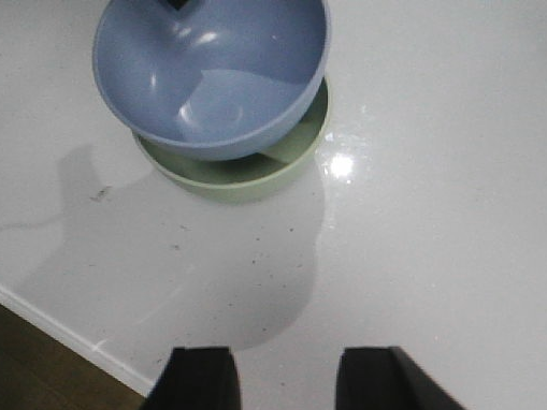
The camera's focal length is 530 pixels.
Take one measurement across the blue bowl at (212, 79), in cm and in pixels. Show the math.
Physical size ≈ 12.8 cm
Edges: (96, 79), (320, 79)
Size in the image = 320 - 96 = 224 px
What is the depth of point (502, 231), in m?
0.37
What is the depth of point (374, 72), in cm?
43.2
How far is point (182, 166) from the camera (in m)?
0.37
